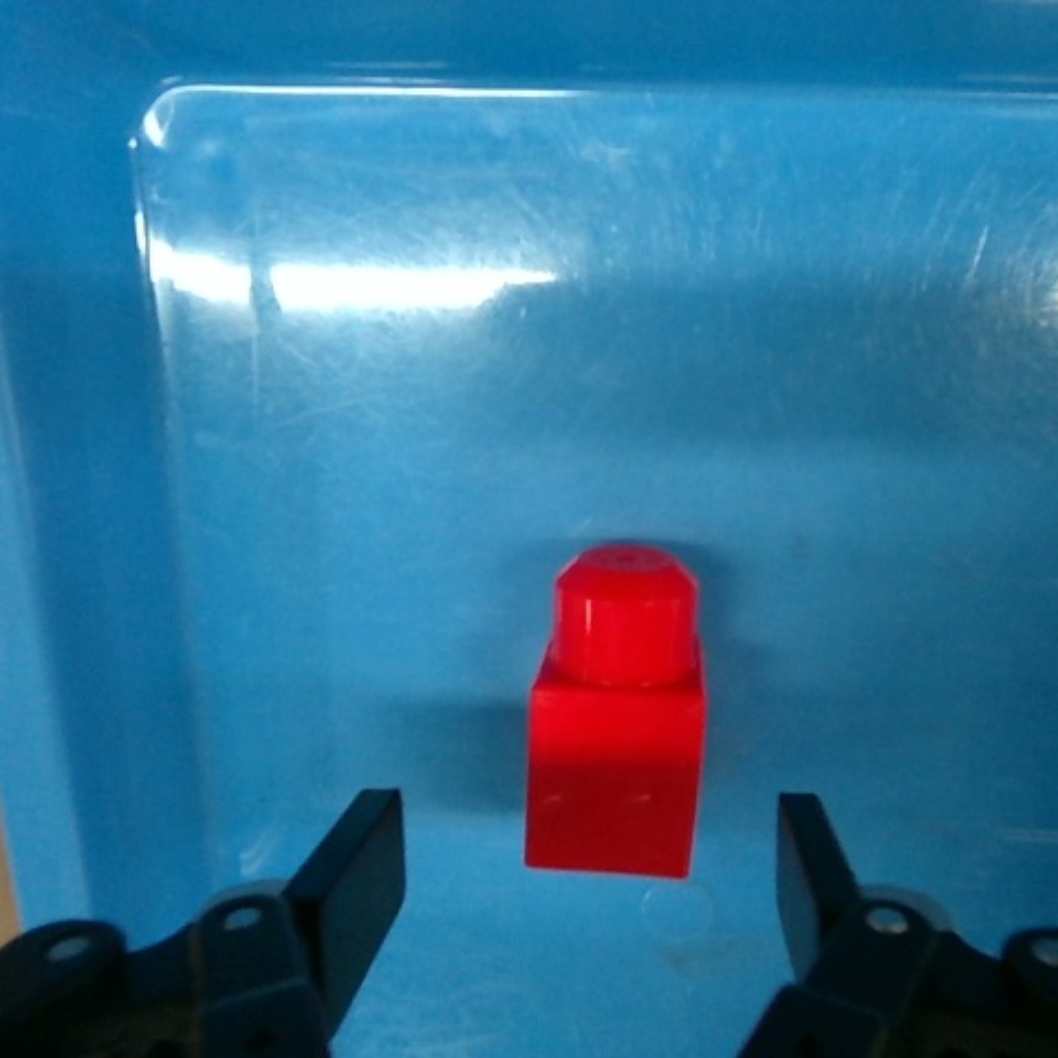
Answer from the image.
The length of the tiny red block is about 2.4 inches.
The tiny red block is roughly 1.2 inches across.
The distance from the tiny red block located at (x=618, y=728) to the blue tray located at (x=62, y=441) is 4.4 inches.
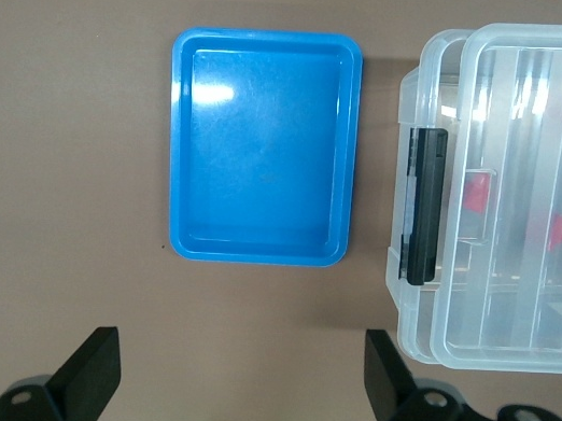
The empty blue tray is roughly 10.5 inches across.
